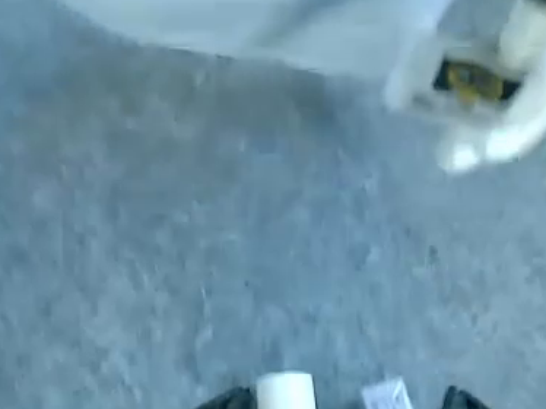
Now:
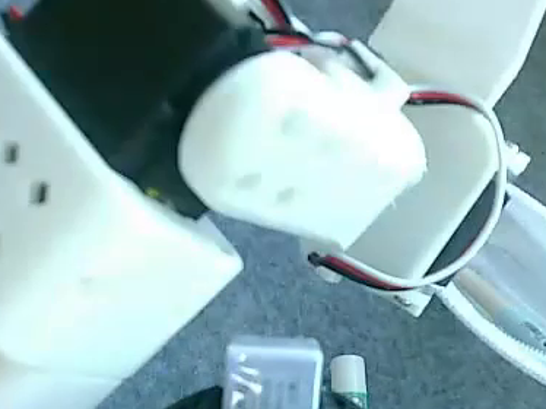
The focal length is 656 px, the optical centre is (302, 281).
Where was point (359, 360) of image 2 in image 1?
[306, 367]
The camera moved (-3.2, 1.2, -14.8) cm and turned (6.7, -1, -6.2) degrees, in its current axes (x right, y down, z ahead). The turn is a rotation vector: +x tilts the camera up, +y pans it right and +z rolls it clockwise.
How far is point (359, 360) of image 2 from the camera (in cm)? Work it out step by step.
Same point in image 1: (306, 367)
Lens distortion: small
With the camera's turn undone = (306, 367) rotated by (-6.7, 1, 6.2) degrees = (304, 447)
Disparity in y = 447 - 360 = 87 px
Pixels from centre = 447 - 281 = 166 px
Depth = (focal length · move down - pixels from centre · move ahead) / disparity = (656 · 1.2 - 166 · (-14.8)) / 87 = (787.2 - (-2456.8)) / 87 = 3244 / 87 = 37.3 cm
